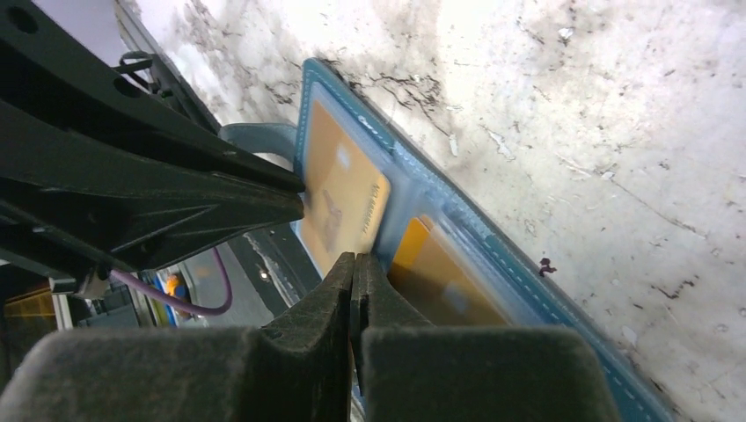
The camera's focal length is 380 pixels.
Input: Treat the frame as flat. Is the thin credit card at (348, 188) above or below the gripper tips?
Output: above
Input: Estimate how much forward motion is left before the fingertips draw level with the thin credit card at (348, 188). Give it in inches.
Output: 0.8
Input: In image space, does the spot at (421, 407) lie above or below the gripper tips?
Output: below
